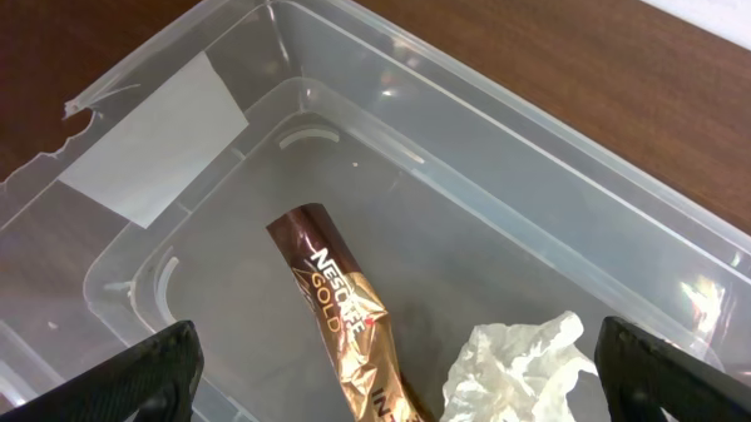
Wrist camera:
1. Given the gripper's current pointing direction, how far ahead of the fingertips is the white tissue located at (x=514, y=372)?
Approximately 55 millimetres.
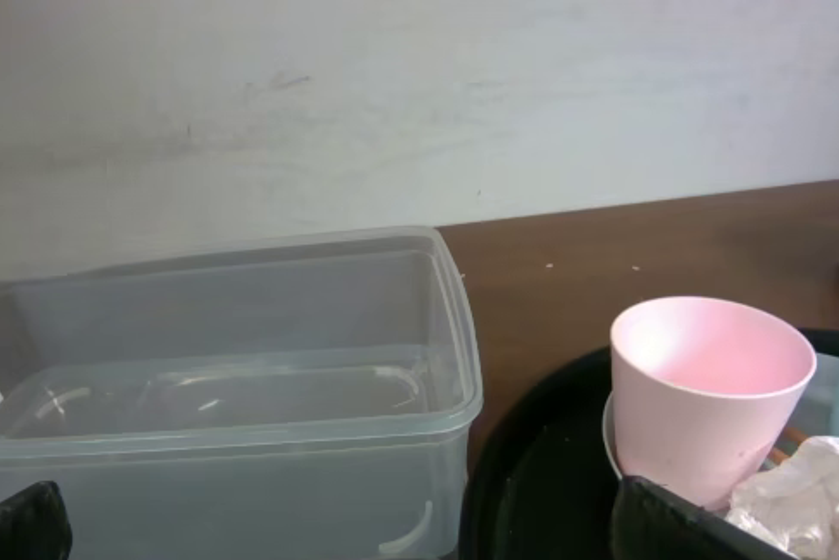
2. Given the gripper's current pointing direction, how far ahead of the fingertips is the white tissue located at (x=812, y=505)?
Approximately 106 millimetres.
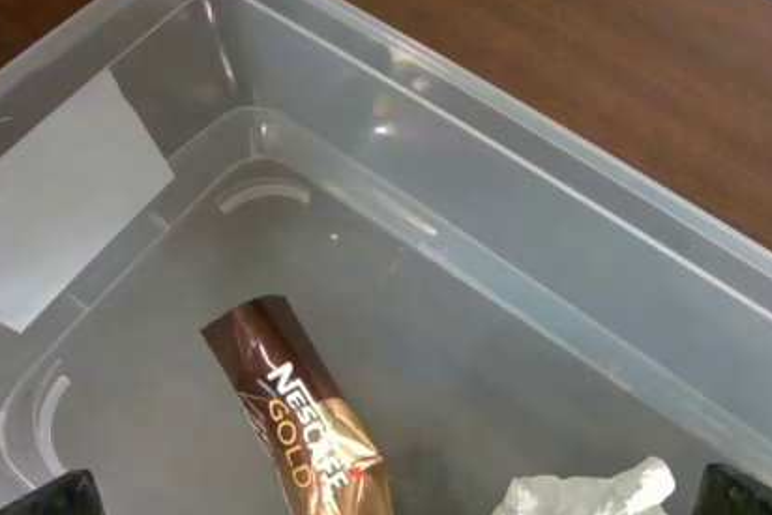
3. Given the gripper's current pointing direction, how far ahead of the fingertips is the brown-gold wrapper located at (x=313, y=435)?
Approximately 94 millimetres.
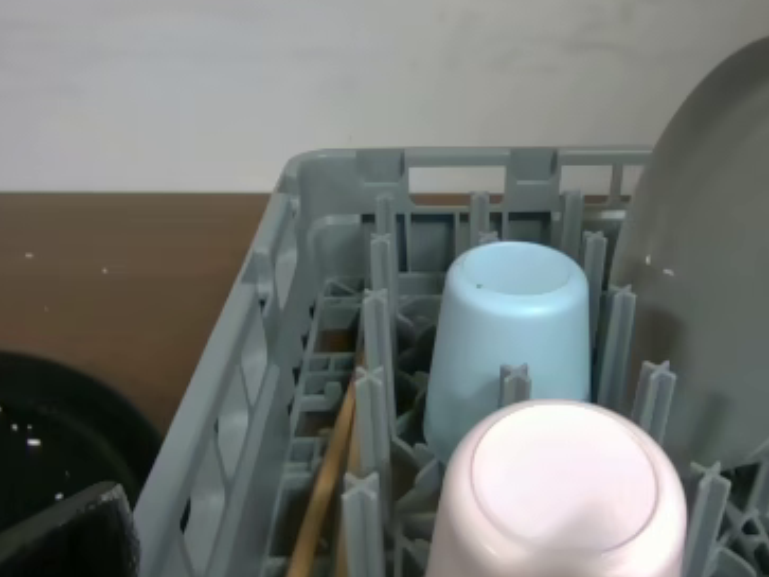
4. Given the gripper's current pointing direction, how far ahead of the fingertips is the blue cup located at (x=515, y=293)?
Approximately 169 millimetres.
